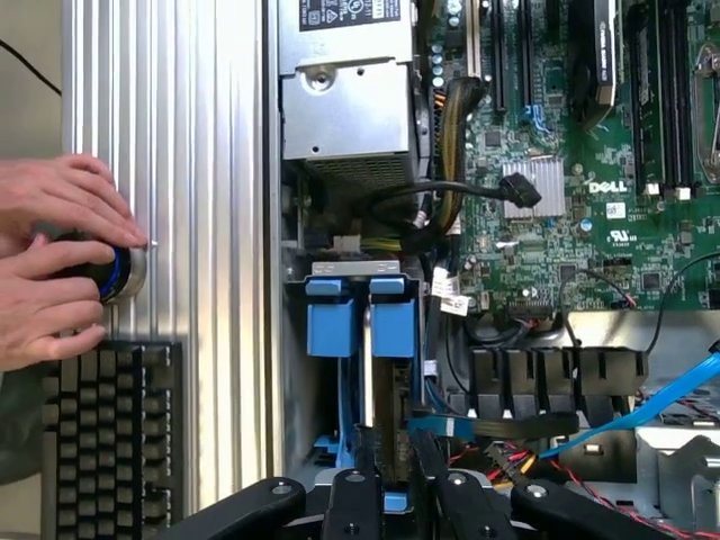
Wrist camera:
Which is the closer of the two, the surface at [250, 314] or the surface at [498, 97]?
the surface at [498, 97]
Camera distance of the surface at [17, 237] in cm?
37.0 centimetres
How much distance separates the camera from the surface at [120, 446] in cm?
37.3 centimetres
